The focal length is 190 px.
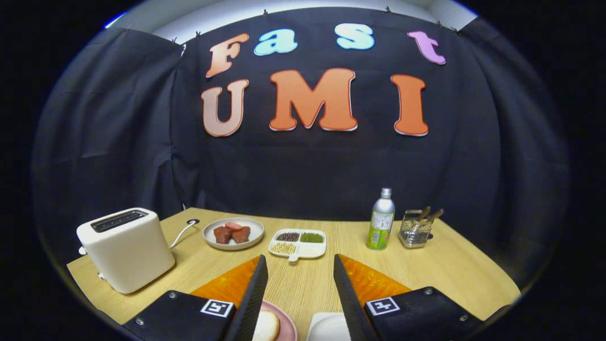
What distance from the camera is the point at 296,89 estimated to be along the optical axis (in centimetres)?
77.3

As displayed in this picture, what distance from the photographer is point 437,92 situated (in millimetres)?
630

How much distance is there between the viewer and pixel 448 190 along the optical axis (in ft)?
2.197

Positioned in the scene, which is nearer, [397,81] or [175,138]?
[397,81]

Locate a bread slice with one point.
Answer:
(266, 329)

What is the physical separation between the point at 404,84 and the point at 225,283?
0.931 meters

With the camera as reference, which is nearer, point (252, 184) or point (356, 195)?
point (356, 195)

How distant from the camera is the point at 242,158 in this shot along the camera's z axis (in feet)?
2.890

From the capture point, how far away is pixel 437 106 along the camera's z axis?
25.23 inches

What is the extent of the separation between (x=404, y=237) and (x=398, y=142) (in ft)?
1.452

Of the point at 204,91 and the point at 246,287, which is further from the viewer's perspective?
the point at 204,91

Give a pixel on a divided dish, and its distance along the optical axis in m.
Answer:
[297,243], 0.491 m

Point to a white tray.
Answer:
[328,340]

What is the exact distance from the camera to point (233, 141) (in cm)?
88.6

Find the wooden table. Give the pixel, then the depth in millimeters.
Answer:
[443, 265], 318 millimeters

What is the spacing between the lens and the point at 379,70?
0.683 meters

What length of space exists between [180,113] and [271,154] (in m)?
0.750

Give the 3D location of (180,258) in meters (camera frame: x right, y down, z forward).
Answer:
(-0.339, 0.272, 0.379)

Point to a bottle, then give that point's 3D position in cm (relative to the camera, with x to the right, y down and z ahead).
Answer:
(381, 219), at (20.2, 14.3, 43.6)

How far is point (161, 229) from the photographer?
312 mm

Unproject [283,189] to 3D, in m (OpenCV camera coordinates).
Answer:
(-0.089, 0.095, 0.836)

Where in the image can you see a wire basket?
(415, 230)

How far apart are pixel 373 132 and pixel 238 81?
0.732 meters
